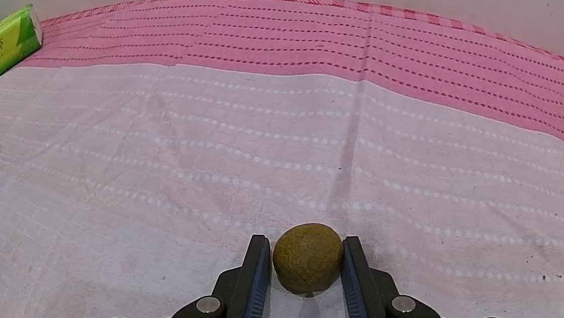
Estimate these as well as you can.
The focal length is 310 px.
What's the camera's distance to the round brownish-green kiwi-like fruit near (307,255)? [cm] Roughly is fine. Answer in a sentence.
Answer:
The round brownish-green kiwi-like fruit near (307,255) sits about 11 cm away.
